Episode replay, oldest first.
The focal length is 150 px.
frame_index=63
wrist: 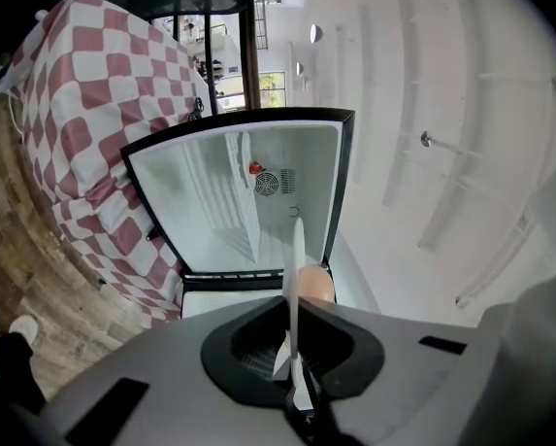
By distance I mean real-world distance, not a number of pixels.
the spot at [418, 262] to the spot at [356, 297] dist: 1.2 m.
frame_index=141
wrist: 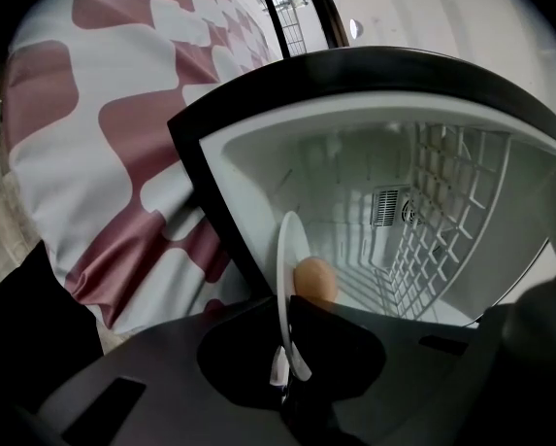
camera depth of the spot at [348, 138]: 0.2 m.
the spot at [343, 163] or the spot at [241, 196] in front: The spot at [241, 196].
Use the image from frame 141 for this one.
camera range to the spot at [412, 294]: 0.2 m.
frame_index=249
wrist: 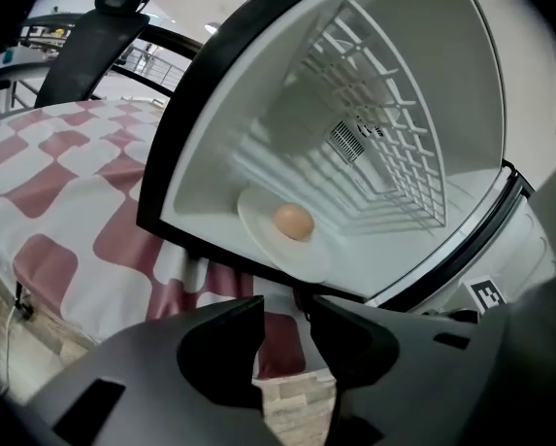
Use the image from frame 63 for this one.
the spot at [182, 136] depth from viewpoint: 0.2 m.
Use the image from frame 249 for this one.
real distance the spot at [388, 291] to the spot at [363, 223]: 0.2 m.
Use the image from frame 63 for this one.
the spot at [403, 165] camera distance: 2.0 m.
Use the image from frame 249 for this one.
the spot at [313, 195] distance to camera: 0.3 m.
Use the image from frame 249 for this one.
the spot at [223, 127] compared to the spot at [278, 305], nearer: The spot at [223, 127].
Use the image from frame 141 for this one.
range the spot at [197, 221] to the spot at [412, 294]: 0.3 m.
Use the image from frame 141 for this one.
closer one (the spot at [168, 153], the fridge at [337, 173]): The spot at [168, 153].
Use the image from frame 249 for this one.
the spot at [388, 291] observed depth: 0.2 m.
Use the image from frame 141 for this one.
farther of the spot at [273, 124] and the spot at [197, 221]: The spot at [197, 221].
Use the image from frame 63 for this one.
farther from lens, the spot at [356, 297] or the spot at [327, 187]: The spot at [356, 297].
